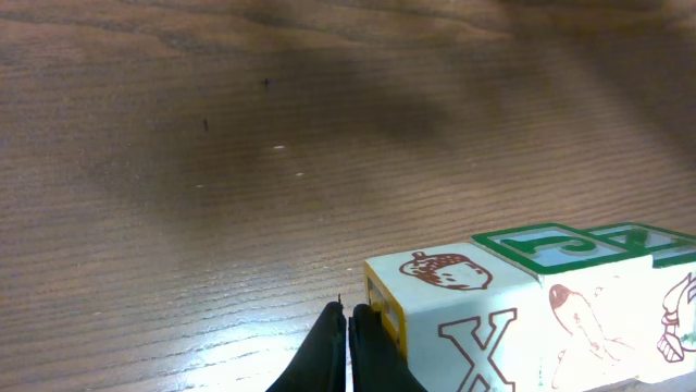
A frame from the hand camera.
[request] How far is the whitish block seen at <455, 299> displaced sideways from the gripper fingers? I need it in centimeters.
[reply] right: 2.5 cm
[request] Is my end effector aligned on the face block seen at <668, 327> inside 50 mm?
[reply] no
